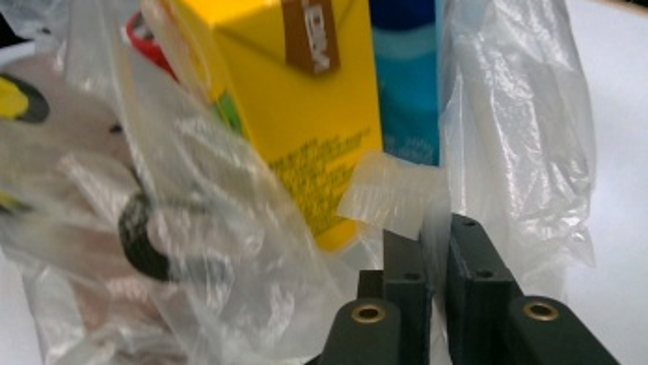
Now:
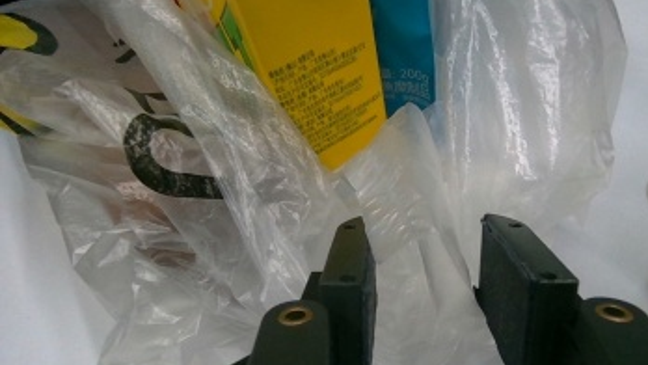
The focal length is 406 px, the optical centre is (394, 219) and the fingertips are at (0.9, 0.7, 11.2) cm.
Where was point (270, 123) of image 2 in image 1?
[270, 203]
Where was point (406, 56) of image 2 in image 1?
[411, 127]
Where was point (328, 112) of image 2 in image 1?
[328, 197]
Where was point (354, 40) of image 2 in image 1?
[359, 125]
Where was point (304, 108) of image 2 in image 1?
[303, 196]
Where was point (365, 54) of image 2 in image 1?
[370, 138]
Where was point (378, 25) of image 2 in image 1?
[384, 98]
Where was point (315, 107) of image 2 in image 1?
[315, 193]
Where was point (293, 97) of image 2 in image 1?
[292, 186]
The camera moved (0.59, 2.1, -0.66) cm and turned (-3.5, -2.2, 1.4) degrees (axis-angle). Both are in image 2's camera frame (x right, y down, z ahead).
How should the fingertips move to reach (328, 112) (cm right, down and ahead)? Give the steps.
In image 1: (328, 197)
Lens distortion: small
With the camera's turn undone = (328, 197) rotated by (3.5, 2.2, -1.4) degrees = (343, 174)
Shift in y = 174 - 112 = 62 px
Pixels from centre = 174 - 219 = -45 px
Depth = (focal length × move down - pixels from centre × move ahead) / shift = (406 × 2.1 - (-45) × (-0.66)) / 62 = (852.6 - 29.7) / 62 = 822.9 / 62 = 13.3 cm
Right of the camera = (x - centre x) × depth / focal length = (328 - 394) × 13.3 / 406 = -2.2 cm
Down from the camera = (y - centre y) × depth / focal length = (112 - 219) × 13.3 / 406 = -3.5 cm
Offset = (right, down, depth) - fingertips = (-2.2, -3.5, 13.3) - (0.9, 0.7, 11.2) = (-3.1, -4.2, 2.1) cm
Would the fingertips close on that exact spot? no
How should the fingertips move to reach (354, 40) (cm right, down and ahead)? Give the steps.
In image 1: (359, 125)
Lens distortion: small
With the camera's turn undone = (359, 125) rotated by (3.5, 2.2, -1.4) degrees = (372, 99)
Shift in y = 99 - 40 = 59 px
Pixels from centre = 99 - 219 = -120 px
Depth = (focal length × move down - pixels from centre × move ahead) / shift = (406 × 2.1 - (-120) × (-0.66)) / 59 = (852.6 - 79.2) / 59 = 773.4 / 59 = 13.1 cm
Right of the camera = (x - centre x) × depth / focal length = (354 - 394) × 13.1 / 406 = -1.3 cm
Down from the camera = (y - centre y) × depth / focal length = (40 - 219) × 13.1 / 406 = -5.8 cm
Offset = (right, down, depth) - fingertips = (-1.3, -5.8, 13.1) - (0.9, 0.7, 11.2) = (-2.2, -6.5, 1.9) cm
Would the fingertips close on that exact spot? no
